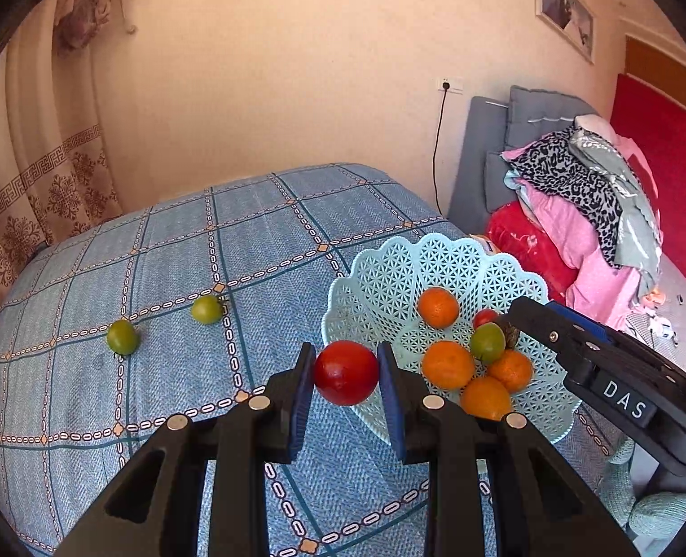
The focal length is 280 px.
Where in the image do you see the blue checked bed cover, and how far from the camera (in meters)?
(169, 253), 0.320 meters

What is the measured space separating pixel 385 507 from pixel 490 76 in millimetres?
1759

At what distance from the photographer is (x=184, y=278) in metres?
0.288

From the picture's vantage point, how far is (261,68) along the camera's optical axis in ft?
2.557

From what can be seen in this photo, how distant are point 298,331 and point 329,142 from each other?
3.472 feet

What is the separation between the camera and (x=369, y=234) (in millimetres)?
348

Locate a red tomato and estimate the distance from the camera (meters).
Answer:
[347,373], 0.109 meters

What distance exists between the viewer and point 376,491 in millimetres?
149

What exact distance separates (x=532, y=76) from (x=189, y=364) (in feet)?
6.917

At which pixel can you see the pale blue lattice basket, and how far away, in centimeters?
[394,271], 25.6 centimeters

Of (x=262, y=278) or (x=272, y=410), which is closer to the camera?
(x=272, y=410)

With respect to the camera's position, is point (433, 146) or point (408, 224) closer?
point (408, 224)

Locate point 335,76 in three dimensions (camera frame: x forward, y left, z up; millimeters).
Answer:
(901, 34, 814)

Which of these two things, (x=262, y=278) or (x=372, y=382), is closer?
(x=372, y=382)

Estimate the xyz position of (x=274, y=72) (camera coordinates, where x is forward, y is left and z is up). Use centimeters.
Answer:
(80.9, 26.0, 78.1)

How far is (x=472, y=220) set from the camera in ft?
4.760

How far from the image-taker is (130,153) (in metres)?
0.760

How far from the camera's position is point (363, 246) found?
13.01 inches

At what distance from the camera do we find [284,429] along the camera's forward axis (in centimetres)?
7.3

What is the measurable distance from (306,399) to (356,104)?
1213 millimetres
